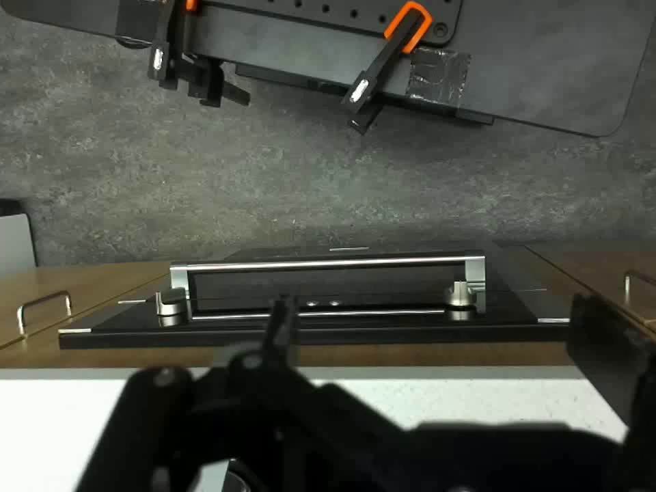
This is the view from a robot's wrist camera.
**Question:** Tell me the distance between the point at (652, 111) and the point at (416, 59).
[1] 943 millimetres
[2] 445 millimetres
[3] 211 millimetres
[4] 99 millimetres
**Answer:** [1]

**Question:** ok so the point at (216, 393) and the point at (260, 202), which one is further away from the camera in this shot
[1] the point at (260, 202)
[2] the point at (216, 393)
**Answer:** [1]

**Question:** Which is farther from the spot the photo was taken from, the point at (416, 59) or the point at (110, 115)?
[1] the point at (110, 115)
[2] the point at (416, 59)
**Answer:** [1]

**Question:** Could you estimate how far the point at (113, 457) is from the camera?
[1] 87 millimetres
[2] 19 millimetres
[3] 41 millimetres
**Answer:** [1]

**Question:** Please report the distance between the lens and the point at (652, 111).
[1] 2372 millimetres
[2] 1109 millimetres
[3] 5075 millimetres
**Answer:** [2]

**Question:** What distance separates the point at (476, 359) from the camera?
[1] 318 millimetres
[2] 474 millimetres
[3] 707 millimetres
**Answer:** [2]

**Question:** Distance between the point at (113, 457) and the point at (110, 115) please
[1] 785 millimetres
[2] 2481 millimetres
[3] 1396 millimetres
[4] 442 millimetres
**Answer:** [3]

